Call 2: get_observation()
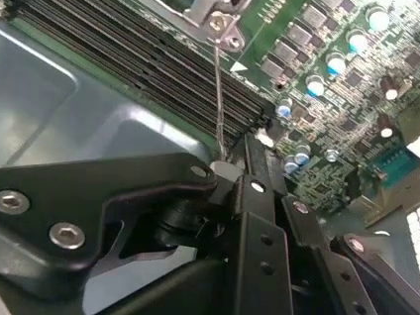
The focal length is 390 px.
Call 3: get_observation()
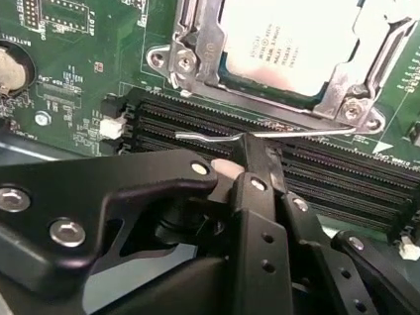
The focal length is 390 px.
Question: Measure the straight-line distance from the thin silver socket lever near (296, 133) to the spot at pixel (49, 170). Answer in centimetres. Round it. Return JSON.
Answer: {"value_cm": 12}

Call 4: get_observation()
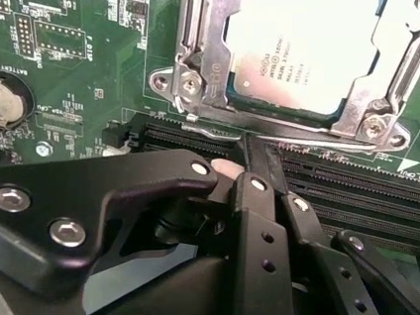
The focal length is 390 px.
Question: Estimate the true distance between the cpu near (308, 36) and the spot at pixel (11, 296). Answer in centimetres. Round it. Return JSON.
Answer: {"value_cm": 11}

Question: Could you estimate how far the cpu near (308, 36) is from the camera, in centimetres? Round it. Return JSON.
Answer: {"value_cm": 13}

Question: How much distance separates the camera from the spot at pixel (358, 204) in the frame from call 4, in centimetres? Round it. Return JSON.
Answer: {"value_cm": 17}

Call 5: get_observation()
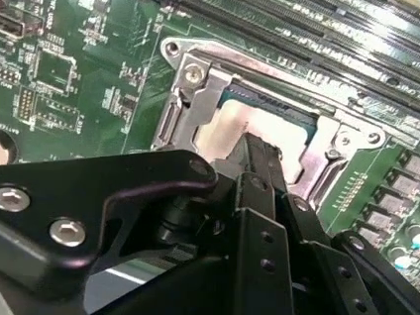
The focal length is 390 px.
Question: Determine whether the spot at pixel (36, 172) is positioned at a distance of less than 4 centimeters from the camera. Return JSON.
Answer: {"value": false}

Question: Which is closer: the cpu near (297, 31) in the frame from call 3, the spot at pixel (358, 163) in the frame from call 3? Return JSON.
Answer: {"value": "cpu near (297, 31) in the frame from call 3"}

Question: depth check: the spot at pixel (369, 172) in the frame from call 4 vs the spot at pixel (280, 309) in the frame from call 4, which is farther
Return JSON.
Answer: {"value": "spot at pixel (369, 172) in the frame from call 4"}

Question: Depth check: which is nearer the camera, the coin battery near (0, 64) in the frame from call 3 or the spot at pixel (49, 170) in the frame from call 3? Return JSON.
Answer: {"value": "spot at pixel (49, 170) in the frame from call 3"}

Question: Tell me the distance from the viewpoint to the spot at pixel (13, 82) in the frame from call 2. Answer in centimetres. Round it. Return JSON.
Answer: {"value_cm": 20}

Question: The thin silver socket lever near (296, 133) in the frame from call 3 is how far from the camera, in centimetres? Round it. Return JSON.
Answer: {"value_cm": 17}

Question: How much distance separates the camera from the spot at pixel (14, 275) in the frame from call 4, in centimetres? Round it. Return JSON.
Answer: {"value_cm": 7}

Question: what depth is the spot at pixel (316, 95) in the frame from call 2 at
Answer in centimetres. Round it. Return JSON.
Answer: {"value_cm": 20}

